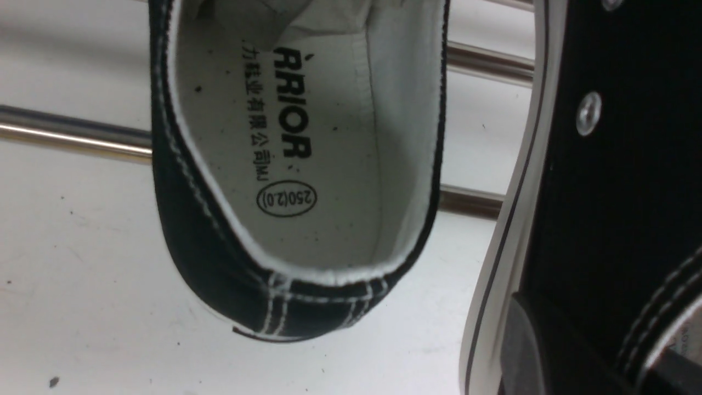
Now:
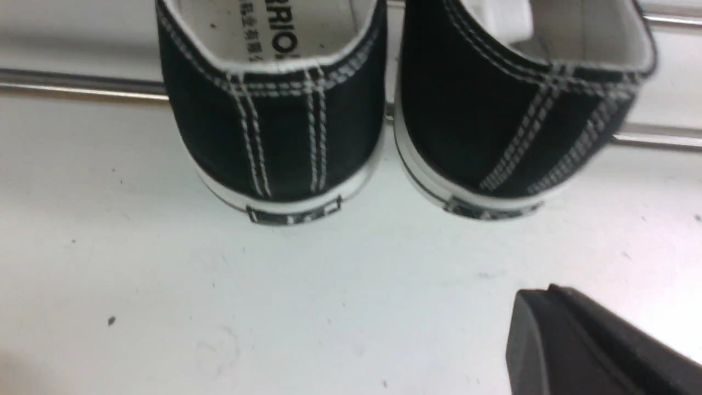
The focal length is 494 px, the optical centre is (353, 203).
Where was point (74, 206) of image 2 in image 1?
[9, 240]
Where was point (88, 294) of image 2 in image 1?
[24, 348]
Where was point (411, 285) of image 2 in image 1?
[387, 348]
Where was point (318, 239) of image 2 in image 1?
hidden
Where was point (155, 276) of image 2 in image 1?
[106, 330]
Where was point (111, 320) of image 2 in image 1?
[52, 380]
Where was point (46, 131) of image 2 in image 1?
out of view
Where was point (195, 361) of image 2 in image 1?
out of view
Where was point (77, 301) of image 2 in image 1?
[11, 356]
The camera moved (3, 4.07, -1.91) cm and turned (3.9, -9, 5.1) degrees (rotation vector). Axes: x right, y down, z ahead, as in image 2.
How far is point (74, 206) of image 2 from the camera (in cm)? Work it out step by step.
In image 1: (9, 240)
Lens distortion: small
Corrected for the turn = (9, 240) rotated by (-3.9, 9, -5.1) degrees = (117, 294)
Shift in y = 294 - 206 = 88 px
Pixels from centre = 294 - 203 = 91 px
Depth = (focal length * move down - pixels from centre * move ahead) / shift = (494 * 4.07 - 91 * (-1.91)) / 88 = (2010.58 - (-173.81)) / 88 = 2184.39 / 88 = 24.8 cm
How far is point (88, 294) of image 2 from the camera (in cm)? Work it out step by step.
In image 1: (24, 348)
Lens distortion: small
Corrected for the turn = (24, 348) rotated by (-3.9, 9, -5.1) degrees = (134, 395)
Shift in y = 395 - 294 = 101 px
Pixels from centre = 395 - 203 = 192 px
Depth = (focal length * move down - pixels from centre * move ahead) / shift = (494 * 4.07 - 192 * (-1.91)) / 101 = (2010.58 - (-366.72)) / 101 = 2377.3 / 101 = 23.5 cm
